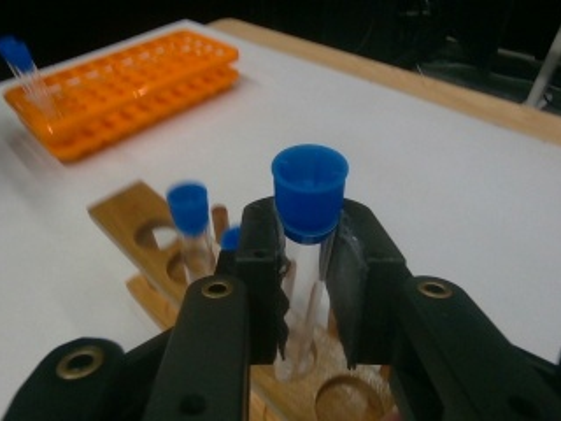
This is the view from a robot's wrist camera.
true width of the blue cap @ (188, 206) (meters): 0.014
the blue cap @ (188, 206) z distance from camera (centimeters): 14.6
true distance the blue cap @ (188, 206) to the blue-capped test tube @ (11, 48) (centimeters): 28.0
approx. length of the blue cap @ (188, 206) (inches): 0.8
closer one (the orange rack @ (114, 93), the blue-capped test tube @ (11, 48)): blue-capped test tube
